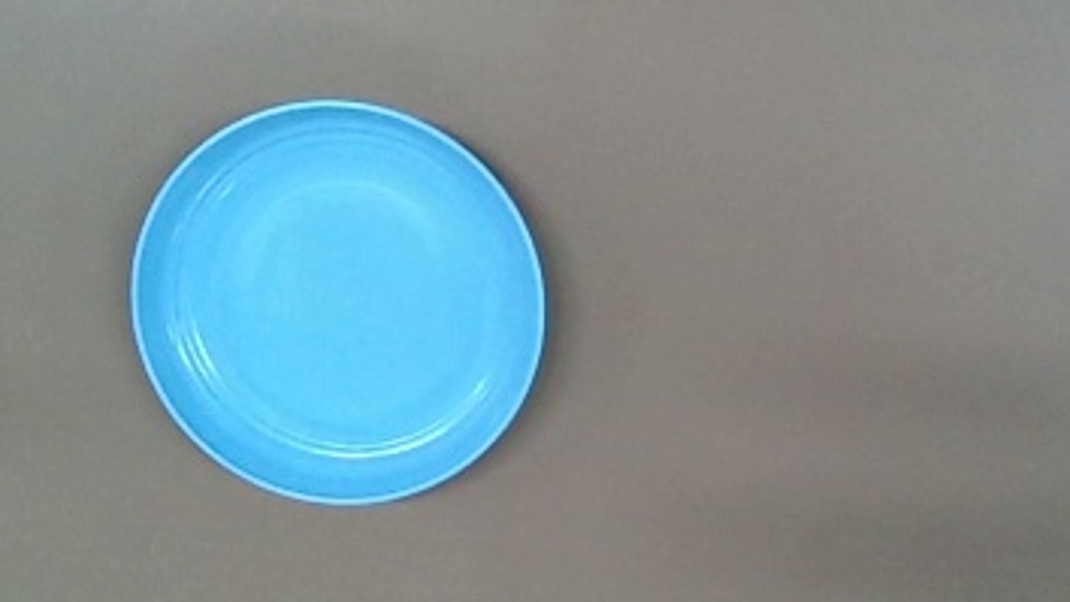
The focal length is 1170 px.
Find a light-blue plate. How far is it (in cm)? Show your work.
Pixel: (337, 273)
Edges: (134, 302), (542, 302)
Apparent size = 542 - 134 = 408 px
Actual size ~ 19.7 cm
Depth = focal length * actual size / apparent size = 1170 * 19.7 / 408 = 56.5 cm
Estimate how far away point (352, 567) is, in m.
0.61
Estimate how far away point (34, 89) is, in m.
0.56
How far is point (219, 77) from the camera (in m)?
0.56
